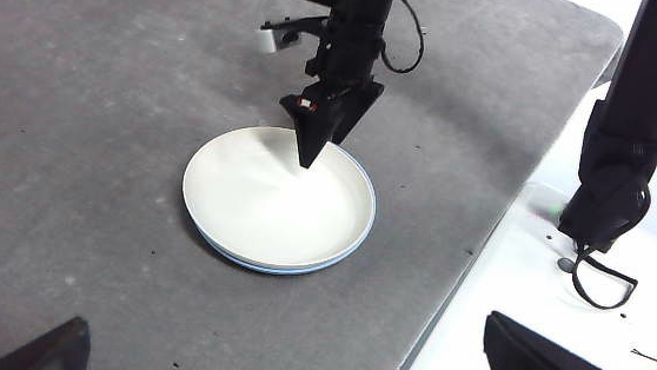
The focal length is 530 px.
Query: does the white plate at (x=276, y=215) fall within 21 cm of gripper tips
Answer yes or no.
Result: No.
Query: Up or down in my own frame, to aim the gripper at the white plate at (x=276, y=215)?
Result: Down.
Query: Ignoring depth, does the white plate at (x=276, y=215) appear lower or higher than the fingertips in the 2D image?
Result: Higher.
